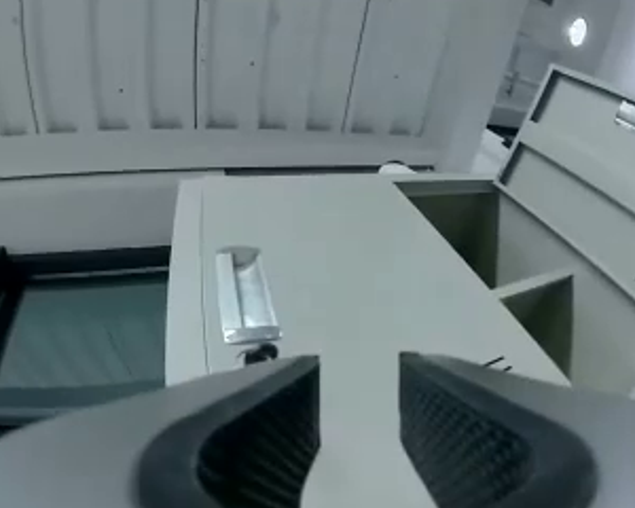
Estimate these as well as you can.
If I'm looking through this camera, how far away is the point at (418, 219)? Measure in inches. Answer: Estimated at 16.6 inches.
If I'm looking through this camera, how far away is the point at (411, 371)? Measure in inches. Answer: Estimated at 4.1 inches.
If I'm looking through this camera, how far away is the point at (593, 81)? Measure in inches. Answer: Estimated at 13.8 inches.
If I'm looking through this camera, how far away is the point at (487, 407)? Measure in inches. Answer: Estimated at 2.8 inches.
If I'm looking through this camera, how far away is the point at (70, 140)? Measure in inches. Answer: Estimated at 47.2 inches.
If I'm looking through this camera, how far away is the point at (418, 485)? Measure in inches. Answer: Estimated at 7.0 inches.
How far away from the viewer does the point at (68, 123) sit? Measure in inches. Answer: About 46.9 inches from the camera.
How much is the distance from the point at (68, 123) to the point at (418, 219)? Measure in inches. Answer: The distance is about 61.4 inches.
